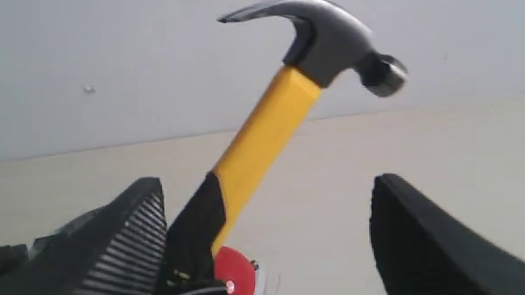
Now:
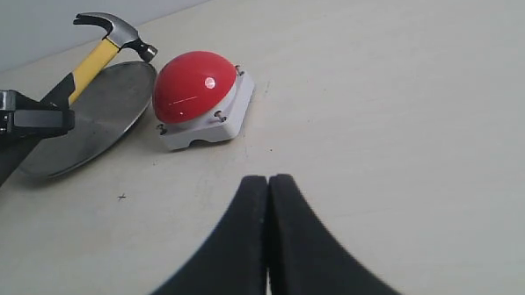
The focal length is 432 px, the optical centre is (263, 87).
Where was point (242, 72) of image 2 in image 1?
[257, 265]
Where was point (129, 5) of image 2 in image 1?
[131, 126]
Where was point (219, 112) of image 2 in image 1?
out of view
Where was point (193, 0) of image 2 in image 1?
[196, 130]
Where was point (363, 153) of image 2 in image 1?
out of view
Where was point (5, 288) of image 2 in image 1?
out of view
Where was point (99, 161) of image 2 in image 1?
out of view
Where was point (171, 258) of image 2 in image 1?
out of view
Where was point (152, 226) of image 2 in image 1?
out of view
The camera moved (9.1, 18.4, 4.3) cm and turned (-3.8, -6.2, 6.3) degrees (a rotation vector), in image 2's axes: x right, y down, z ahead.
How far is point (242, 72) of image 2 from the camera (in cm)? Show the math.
In image 1: (257, 265)
Lens distortion: small
With the camera's turn undone = (257, 265) rotated by (3.8, 6.2, -6.3) degrees = (321, 230)
Parallax in y = 230 − 72 = 158 px
Pixels from centre = 230 − 87 = 143 px
Depth = (focal length × move down − pixels from centre × move ahead) ÷ parallax = (432 × 18.4 − 143 × 4.3) ÷ 158 = (7948.8 − 614.9) ÷ 158 = 7333.9 ÷ 158 = 46.4 cm
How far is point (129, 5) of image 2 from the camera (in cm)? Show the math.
In image 1: (131, 126)
Lens distortion: small
With the camera's turn undone = (131, 126) rotated by (3.8, 6.2, -6.3) degrees = (184, 108)
Parallax in y = 108 − 5 = 103 px
Pixels from centre = 108 − 87 = 21 px
Depth = (focal length × move down − pixels from centre × move ahead) ÷ parallax = (432 × 18.4 − 21 × 4.3) ÷ 103 = (7948.8 − 90.3) ÷ 103 = 7858.5 ÷ 103 = 76.3 cm
